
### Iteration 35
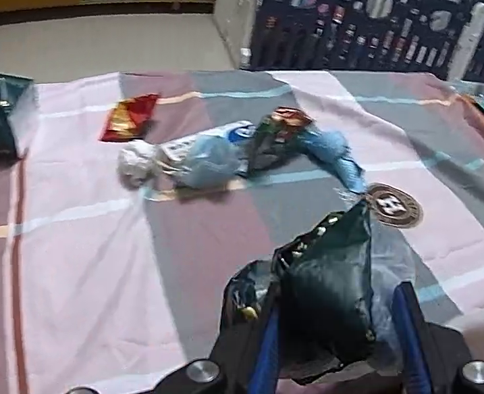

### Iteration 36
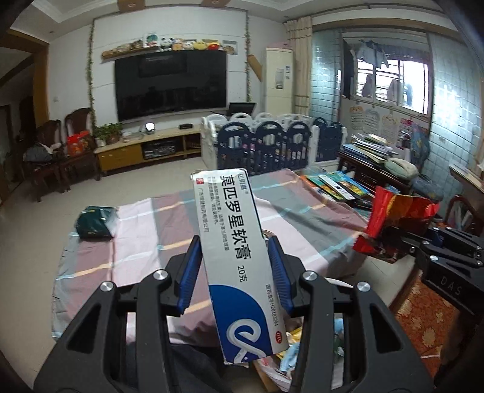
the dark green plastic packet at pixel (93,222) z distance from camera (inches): 18.9
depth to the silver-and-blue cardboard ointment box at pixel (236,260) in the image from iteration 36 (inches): 4.1
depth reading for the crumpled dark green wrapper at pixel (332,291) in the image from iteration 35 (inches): 4.2
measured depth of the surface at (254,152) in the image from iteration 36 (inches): 72.9
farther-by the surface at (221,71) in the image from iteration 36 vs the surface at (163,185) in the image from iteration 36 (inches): 19.6
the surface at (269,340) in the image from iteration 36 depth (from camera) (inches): 3.1
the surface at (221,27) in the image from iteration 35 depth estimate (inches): 84.1
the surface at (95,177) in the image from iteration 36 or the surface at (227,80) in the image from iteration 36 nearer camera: surface at (95,177) in the image from iteration 36
